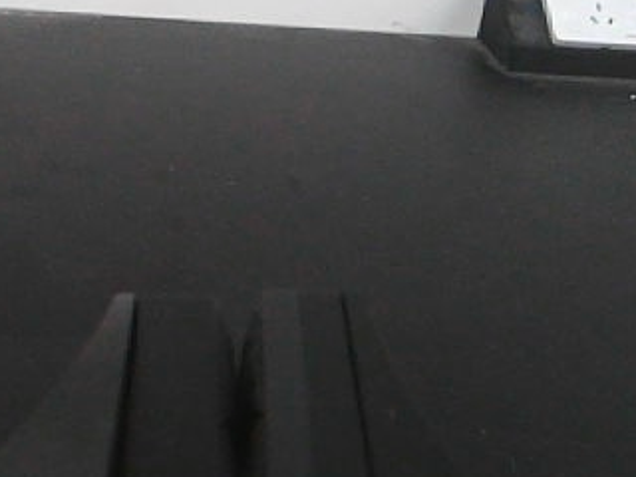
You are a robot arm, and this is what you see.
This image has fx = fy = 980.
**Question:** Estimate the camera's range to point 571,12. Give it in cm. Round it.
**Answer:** 77

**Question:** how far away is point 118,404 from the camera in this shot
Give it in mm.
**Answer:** 95

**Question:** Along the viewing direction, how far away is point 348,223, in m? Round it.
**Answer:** 0.52

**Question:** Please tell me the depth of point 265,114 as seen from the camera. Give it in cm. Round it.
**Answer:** 64

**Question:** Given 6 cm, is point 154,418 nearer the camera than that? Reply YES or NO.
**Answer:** NO.

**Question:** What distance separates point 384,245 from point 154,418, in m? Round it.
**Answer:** 0.41

